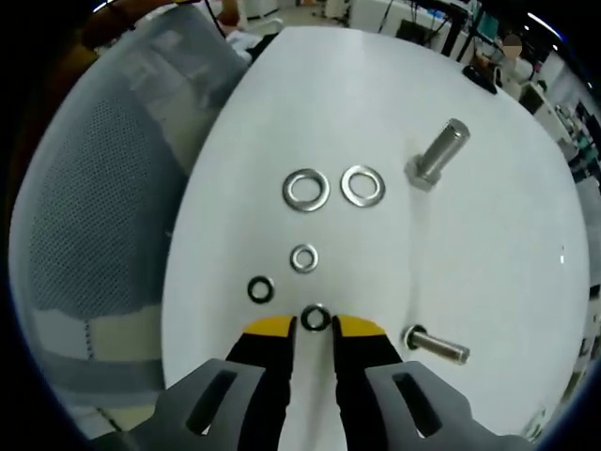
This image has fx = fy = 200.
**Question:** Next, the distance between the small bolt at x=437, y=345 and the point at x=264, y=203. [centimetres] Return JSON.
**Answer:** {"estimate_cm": 15.1}

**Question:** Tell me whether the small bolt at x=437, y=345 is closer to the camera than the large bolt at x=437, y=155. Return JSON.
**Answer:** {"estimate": true}

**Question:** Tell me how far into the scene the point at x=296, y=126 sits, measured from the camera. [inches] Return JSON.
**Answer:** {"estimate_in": 6.6}

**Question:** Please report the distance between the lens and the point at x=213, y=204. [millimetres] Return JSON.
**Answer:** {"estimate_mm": 148}

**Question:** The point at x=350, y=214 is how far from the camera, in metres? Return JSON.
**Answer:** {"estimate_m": 0.142}

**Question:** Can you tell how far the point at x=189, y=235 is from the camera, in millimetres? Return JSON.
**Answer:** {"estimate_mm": 141}

